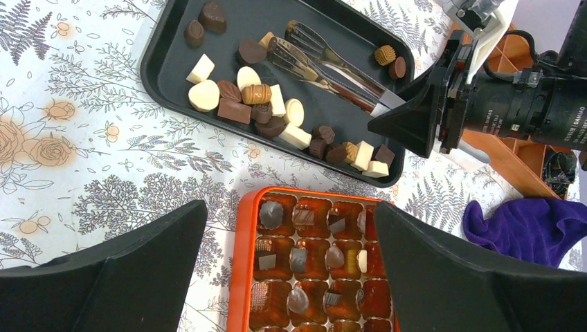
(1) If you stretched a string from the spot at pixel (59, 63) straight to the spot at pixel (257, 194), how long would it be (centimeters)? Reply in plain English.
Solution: In the real scene, the spot at pixel (59, 63) and the spot at pixel (257, 194) are separated by 22.3cm, point to point.
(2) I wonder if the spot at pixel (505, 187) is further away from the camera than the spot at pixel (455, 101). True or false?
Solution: True.
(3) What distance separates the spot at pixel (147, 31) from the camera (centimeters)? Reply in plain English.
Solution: The distance from the camera to the spot at pixel (147, 31) is 31.6cm.
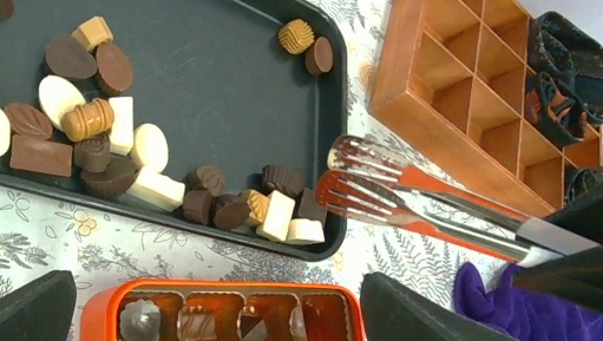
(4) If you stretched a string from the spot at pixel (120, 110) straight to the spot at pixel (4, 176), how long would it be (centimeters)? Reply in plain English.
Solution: In the real scene, the spot at pixel (120, 110) and the spot at pixel (4, 176) are separated by 9.1cm, point to point.
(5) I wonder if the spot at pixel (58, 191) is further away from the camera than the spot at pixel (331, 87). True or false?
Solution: False.
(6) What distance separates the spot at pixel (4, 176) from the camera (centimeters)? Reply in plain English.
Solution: The distance from the camera to the spot at pixel (4, 176) is 26.6cm.
